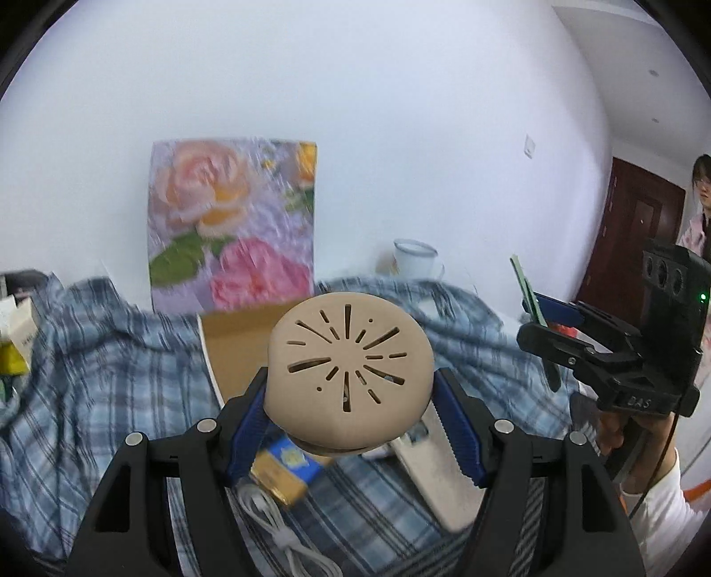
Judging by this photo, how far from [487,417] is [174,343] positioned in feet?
1.22

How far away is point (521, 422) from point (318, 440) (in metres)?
0.34

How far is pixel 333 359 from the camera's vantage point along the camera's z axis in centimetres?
10.9

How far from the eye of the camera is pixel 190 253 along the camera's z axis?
0.38m

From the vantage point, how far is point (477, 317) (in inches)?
21.05

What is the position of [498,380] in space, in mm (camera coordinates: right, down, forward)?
(211, 119, 352)

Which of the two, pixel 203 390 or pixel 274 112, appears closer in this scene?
pixel 203 390

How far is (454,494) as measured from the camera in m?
0.19

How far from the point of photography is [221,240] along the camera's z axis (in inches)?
15.94

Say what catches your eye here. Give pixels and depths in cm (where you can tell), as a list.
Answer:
- open cardboard box [239,346]: 35.6 cm
- plaid shirt [111,355]

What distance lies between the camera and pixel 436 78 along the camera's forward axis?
0.54 metres

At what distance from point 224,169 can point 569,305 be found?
1.635 feet

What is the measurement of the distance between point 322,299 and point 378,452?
0.19m

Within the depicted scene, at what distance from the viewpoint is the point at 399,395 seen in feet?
0.33

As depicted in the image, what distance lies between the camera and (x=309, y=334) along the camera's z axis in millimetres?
116

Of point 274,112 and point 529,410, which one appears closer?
point 529,410

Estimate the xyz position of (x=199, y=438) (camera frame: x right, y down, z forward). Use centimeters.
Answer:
(-4.6, 4.1, 6.3)

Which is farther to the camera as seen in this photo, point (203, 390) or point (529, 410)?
point (529, 410)
